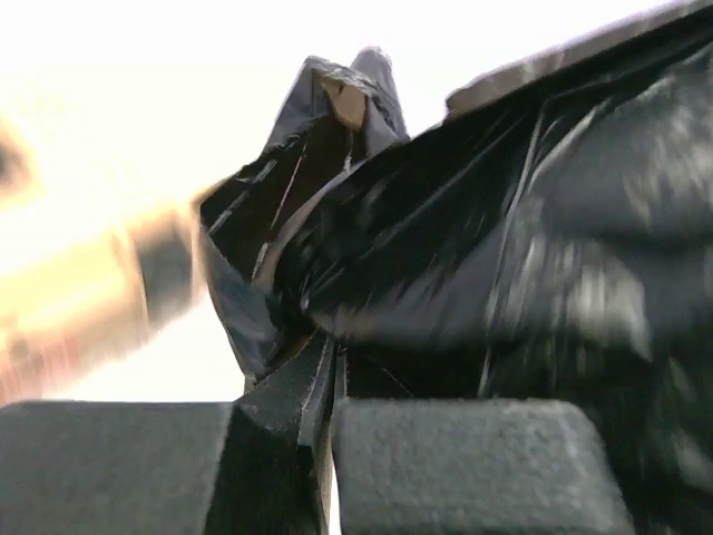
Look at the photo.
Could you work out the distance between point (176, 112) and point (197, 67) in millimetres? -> 73 mm
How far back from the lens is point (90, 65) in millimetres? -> 492 mm
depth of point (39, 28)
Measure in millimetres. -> 430 mm
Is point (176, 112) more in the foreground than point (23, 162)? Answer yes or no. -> No
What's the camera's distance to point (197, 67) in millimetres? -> 606 mm
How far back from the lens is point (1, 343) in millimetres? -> 341 mm
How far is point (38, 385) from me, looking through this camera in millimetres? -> 448 mm
